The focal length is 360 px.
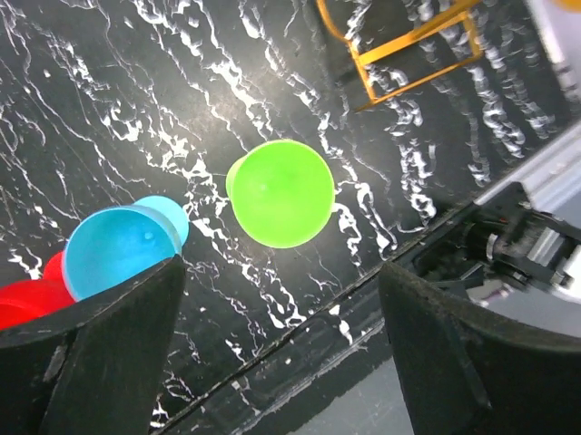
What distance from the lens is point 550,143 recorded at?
514mm

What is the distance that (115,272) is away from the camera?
0.32 metres

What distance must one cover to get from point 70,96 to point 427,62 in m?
0.43

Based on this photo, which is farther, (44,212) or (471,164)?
(471,164)

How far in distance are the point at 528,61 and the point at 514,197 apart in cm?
18.8

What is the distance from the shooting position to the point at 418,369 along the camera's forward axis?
0.340ft

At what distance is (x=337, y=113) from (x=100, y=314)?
406mm

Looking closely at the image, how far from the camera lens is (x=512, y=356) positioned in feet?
0.20

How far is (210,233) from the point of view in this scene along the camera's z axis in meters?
0.43

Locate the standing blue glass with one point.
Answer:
[113, 250]

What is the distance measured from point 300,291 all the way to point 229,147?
0.20m

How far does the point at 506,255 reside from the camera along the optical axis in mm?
391

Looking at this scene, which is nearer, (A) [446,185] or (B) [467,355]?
(B) [467,355]

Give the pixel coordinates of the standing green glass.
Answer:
[281, 191]

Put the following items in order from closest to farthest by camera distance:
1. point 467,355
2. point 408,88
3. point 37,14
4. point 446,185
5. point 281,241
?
point 467,355 → point 281,241 → point 37,14 → point 408,88 → point 446,185

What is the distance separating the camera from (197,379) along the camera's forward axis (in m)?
0.46

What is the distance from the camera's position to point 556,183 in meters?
0.53

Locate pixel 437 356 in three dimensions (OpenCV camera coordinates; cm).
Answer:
(3.9, 3.5, 9.1)

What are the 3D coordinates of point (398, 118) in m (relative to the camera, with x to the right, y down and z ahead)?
(0.149, -0.132, 0.461)
